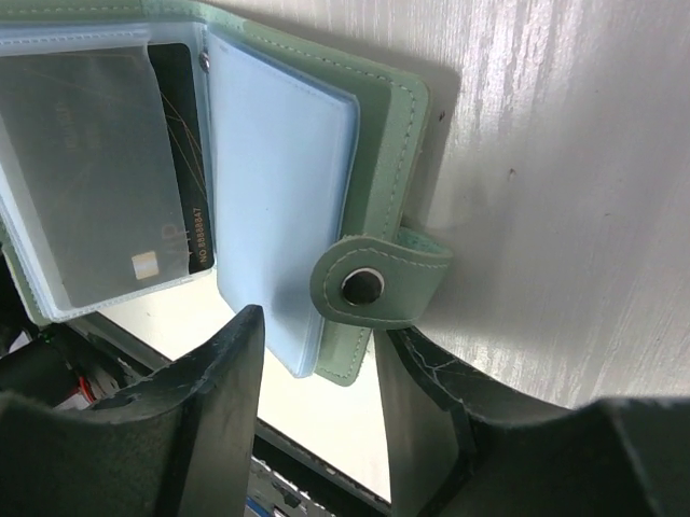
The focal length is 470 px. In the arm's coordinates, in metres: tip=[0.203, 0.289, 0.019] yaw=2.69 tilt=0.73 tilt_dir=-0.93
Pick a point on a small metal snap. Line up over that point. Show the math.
Small metal snap: pixel (361, 285)
Going straight down, the gripper lands at: (318, 312)
Offset right in the image ~ 0.027 m
Offset up in the image ~ 0.032 m
Image right, in the arm's axes = (cos(yaw), sin(yaw)) = (cos(2.69), sin(2.69)) = (-0.900, 0.436)
Image up, in the arm's axes = (-sin(yaw), cos(yaw)) = (-0.436, -0.900)
Move = offset right * image right + offset up * image up = 0.027 * (-0.900, 0.436) + 0.032 * (-0.436, -0.900) = (-0.038, -0.017) m
Goal = tip + move = (0.203, 0.289) + (-0.038, -0.017) = (0.165, 0.272) m
Distance to move = sqrt((-0.038)**2 + (-0.017)**2) = 0.042 m
Lined up to begin with (within 0.02 m)? 0.042 >= 0.02, so no
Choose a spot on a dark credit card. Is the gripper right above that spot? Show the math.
Dark credit card: pixel (171, 56)
Going straight down, the gripper lands at: (318, 312)
Offset right in the image ~ -0.054 m
Offset up in the image ~ 0.072 m
Image right, in the arm's axes = (cos(yaw), sin(yaw)) = (cos(2.69), sin(2.69)) = (-0.900, 0.436)
Image up, in the arm's axes = (-sin(yaw), cos(yaw)) = (-0.436, -0.900)
Move = offset right * image right + offset up * image up = -0.054 * (-0.900, 0.436) + 0.072 * (-0.436, -0.900) = (0.017, -0.088) m
Goal = tip + move = (0.203, 0.289) + (0.017, -0.088) = (0.220, 0.201) m
Distance to move = sqrt(0.017**2 + (-0.088)**2) = 0.090 m
Lined up (within 0.02 m)? 0.090 >= 0.02, so no
